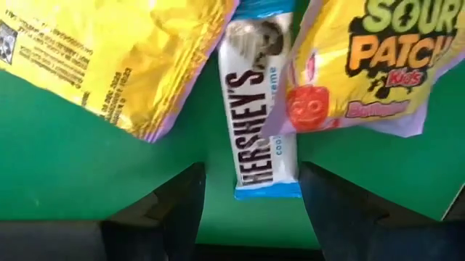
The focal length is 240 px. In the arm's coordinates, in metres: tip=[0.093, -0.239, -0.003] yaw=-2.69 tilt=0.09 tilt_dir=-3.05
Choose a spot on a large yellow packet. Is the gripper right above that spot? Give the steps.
Large yellow packet: pixel (376, 47)
Spot straight below the gripper: (255, 173)
Offset right in the picture ≈ 0.034 m
Offset up in the picture ≈ 0.056 m
Picture right, in the arm's axes = (cos(yaw), sin(yaw)) = (cos(-2.69), sin(-2.69)) = (-0.900, -0.436)
Picture up, in the arm's axes = (-sin(yaw), cos(yaw)) = (0.436, -0.900)
Move = offset right · picture right + offset up · picture up = 0.034 · (-0.900, -0.436) + 0.056 · (0.436, -0.900) = (-0.006, -0.065) m
Goal = tip + move = (0.093, -0.239) + (-0.006, -0.065) = (0.087, -0.304) m
Length of the move = √((-0.006)² + (-0.065)²) = 0.065 m
Lined up (within 0.02 m)? 0.065 ≥ 0.02, so no
